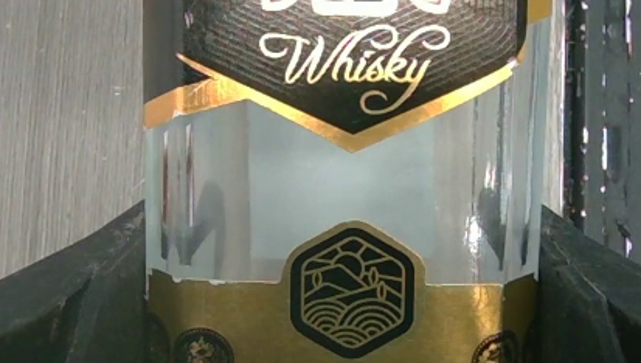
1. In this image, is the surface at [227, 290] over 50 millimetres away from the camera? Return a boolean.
true
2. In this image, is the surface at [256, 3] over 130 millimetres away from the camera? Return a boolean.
false
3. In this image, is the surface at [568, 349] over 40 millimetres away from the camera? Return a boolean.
true
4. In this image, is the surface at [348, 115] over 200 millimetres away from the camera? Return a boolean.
false
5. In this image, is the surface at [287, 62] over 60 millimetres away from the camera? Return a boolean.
true
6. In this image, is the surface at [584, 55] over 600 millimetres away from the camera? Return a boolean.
false
